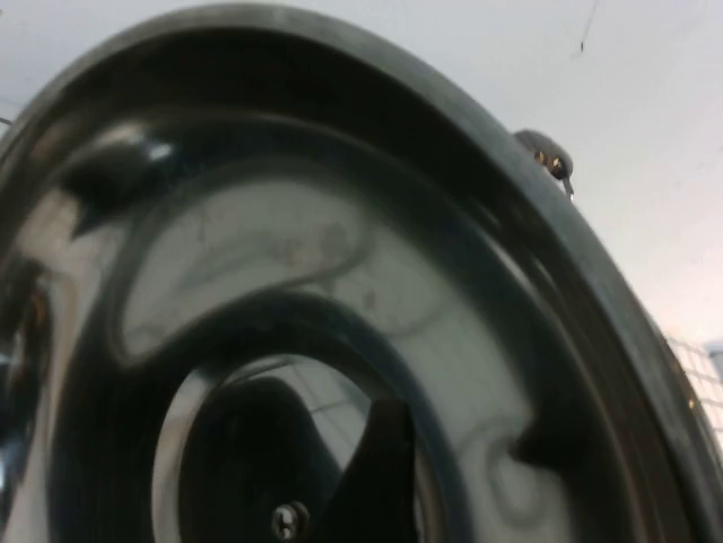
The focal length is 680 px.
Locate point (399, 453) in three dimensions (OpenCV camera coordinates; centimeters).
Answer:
(0.6, 2.3, 9.2)

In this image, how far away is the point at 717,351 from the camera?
111.1 centimetres

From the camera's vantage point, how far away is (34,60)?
35.8cm

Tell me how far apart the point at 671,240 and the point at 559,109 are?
297 millimetres

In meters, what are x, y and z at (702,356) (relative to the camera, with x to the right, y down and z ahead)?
(0.526, 0.116, 1.049)

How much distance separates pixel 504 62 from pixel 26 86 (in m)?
0.265

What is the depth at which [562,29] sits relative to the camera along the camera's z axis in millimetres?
376

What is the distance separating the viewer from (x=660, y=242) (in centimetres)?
67.1

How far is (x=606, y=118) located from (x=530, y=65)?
93 mm

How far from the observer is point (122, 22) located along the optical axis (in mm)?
343

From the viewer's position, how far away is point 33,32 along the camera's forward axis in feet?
1.130

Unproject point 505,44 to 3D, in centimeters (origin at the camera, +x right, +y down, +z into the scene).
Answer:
(8.2, -13.0, 37.9)

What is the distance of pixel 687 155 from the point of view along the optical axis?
524 millimetres

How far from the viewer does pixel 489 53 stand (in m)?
0.384

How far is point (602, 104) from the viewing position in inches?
17.55

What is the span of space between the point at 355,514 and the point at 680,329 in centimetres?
99.2
